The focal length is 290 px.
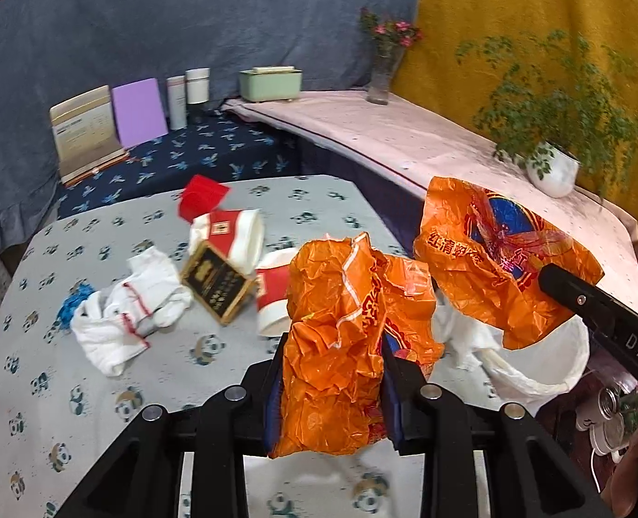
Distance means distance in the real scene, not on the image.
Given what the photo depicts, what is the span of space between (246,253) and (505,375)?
31.3 cm

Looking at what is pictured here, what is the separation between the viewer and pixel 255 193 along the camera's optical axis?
0.47m

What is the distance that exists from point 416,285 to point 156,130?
0.94 m

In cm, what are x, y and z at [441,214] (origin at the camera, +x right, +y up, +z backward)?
(9.4, 3.5, -20.5)

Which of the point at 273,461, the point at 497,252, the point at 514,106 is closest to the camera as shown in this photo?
the point at 497,252

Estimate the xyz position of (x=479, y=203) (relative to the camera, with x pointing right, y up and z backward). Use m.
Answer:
(0.117, 0.041, -0.182)

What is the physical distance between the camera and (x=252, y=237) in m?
0.32

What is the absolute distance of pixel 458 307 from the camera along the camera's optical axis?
175 mm

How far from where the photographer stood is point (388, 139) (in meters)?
0.67

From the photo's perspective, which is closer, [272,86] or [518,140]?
[518,140]

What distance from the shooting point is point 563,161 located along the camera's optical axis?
511mm

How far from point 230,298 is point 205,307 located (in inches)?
1.36

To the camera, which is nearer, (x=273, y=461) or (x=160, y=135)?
(x=273, y=461)

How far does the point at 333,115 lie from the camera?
2.575 feet

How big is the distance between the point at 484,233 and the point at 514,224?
2.5cm

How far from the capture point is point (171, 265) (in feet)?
1.00

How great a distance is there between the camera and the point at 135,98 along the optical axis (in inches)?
26.41

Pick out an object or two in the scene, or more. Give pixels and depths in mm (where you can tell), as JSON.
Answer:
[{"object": "white cloth", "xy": [127, 307], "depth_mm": 243}, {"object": "blue scrap", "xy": [72, 300]}, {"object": "dark gold-edged box", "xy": [217, 284], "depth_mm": 285}, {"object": "red packet", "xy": [201, 196], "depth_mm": 376}, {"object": "panda-print table", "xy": [99, 404]}]
